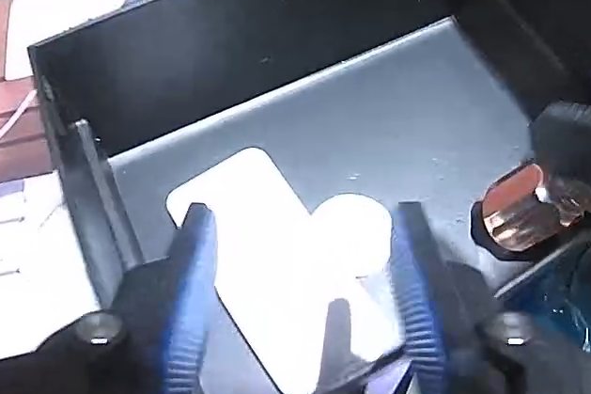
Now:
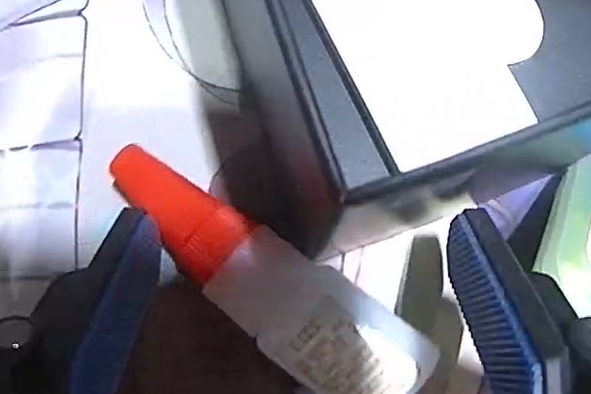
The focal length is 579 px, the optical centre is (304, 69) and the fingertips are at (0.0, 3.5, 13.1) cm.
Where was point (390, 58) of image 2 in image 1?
[257, 292]
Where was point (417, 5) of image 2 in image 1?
[279, 241]
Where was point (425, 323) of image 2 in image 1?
out of view
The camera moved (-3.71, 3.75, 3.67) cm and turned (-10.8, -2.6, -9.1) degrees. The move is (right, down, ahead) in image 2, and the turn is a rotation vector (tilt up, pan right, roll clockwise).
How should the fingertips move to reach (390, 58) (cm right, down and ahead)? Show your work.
In image 1: (257, 292)
Lens distortion: significant, but it mostly cancels in the depth
Corrected for the turn = (257, 292) rotated by (10.8, 2.6, 9.1) degrees = (261, 166)
Disparity in x = 261 - 390 = -129 px
Pixels from centre = 261 - 304 = -43 px
Depth = (focal length * move right - pixels from centre * move ahead) / disparity = (579 * (-3.71) - (-43) * 3.67) / (-129) = (-2148.09 - (-157.81)) / (-129) = -1990.28 / (-129) = 15.4 cm
Right of the camera = (x - centre x) * depth / focal length = (390 - 304) * 15.4 / 579 = 2.3 cm
Down from the camera = (y - centre y) * depth / focal length = (58 - 69) * 15.4 / 579 = -0.3 cm
From the fingertips = (right, down, depth) - fingertips = (2.3, -0.3, 15.4) - (0.0, 3.5, 13.1) = (2.3, -3.8, 2.3) cm
Between the fingers? no
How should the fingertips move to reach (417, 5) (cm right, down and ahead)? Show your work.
In image 1: (279, 241)
Lens distortion: small
Corrected for the turn = (279, 241) rotated by (10.8, 2.6, 9.1) degrees = (288, 124)
Disparity in x = 288 - 417 = -129 px
Pixels from centre = 288 - 304 = -16 px
Depth = (focal length * move right - pixels from centre * move ahead) / disparity = (579 * (-3.71) - (-16) * 3.67) / (-129) = (-2148.09 - (-58.72)) / (-129) = -2089.37 / (-129) = 16.2 cm
Right of the camera = (x - centre x) * depth / focal length = (417 - 304) * 16.2 / 579 = 3.2 cm
Down from the camera = (y - centre y) * depth / focal length = (5 - 69) * 16.2 / 579 = -1.8 cm
From the fingertips = (right, down, depth) - fingertips = (3.2, -1.8, 16.2) - (0.0, 3.5, 13.1) = (3.2, -5.3, 3.1) cm
Between the fingers? no
